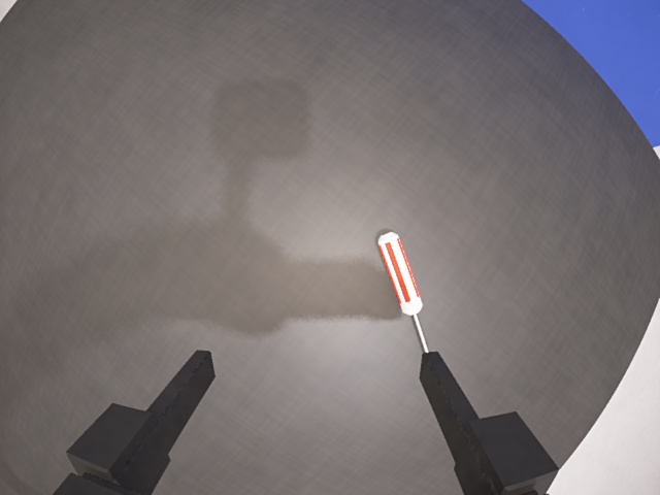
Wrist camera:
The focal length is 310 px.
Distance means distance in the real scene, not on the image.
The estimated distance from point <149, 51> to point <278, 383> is 29.8 cm.
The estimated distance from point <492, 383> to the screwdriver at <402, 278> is 12.3 cm.
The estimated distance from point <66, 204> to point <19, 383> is 21.7 cm.
